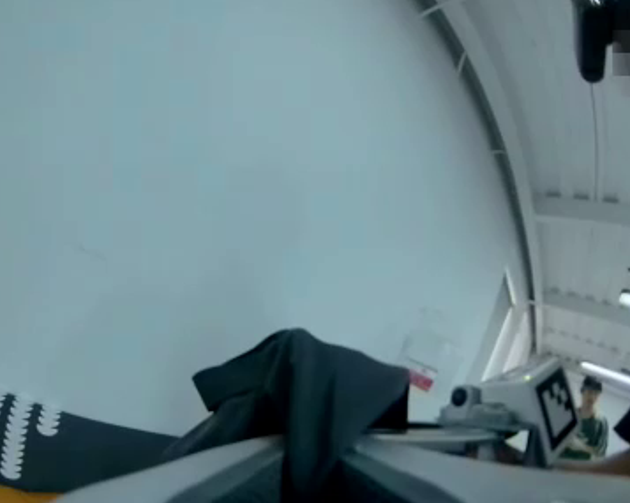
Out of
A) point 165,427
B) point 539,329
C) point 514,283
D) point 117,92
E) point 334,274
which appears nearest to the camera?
point 117,92

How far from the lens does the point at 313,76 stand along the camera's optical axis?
0.762m

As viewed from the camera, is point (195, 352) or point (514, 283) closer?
point (195, 352)

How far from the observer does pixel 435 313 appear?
118.4 centimetres

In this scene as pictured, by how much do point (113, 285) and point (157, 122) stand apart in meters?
0.363

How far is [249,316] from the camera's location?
67.1 centimetres

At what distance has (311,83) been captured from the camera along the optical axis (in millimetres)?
760

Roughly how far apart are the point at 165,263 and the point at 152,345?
0.624 feet

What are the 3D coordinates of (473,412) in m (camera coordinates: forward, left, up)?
(0.179, -0.135, -0.126)

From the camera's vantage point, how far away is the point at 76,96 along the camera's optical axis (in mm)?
398

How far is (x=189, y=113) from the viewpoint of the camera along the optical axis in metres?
0.556

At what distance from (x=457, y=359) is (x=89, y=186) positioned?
1.356m

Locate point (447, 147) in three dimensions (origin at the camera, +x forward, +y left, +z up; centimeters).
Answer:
(126.7, -65.2, 53.1)

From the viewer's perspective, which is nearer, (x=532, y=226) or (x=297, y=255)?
(x=297, y=255)

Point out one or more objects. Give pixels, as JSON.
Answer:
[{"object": "high panelled ceiling", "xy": [563, 55]}]

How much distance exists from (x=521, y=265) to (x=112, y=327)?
3.294m

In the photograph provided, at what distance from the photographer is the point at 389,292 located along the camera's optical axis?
1.043 meters

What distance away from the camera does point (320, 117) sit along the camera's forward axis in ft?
2.576
